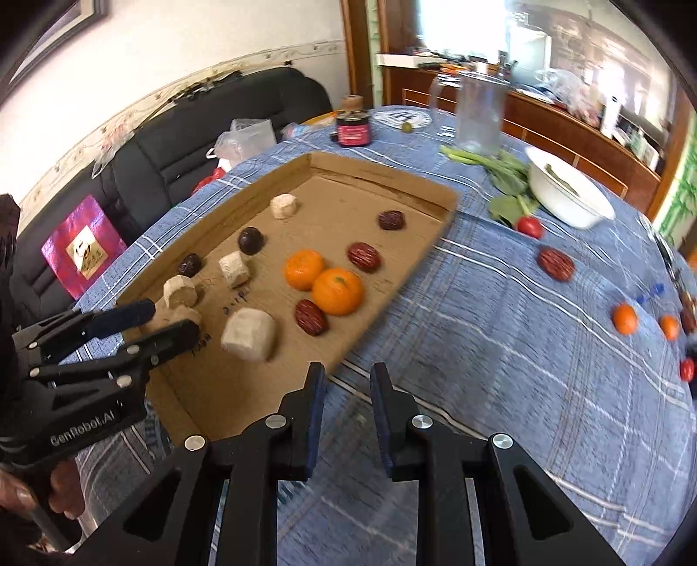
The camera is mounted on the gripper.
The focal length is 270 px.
estimated depth of the surface at <272, 110>: 93.9 centimetres
estimated depth of the surface at <550, 335>: 17.5 centimetres
estimated depth of the surface at <150, 129>: 68.4 centimetres
estimated depth of the surface at <510, 126>: 62.5 centimetres
